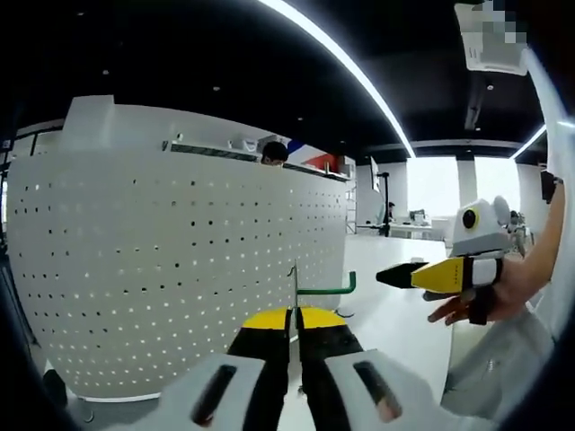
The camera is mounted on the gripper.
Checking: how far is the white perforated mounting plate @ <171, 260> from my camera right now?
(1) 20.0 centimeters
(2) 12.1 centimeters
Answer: 1
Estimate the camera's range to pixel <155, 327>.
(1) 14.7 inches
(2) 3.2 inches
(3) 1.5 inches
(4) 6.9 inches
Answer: 4
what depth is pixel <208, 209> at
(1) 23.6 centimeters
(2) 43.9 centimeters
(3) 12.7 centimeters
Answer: 1
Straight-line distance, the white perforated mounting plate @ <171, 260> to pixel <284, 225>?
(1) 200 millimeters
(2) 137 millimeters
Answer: 1
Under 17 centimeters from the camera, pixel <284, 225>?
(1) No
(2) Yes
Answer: 1
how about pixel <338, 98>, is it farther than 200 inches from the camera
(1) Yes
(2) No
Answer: 2
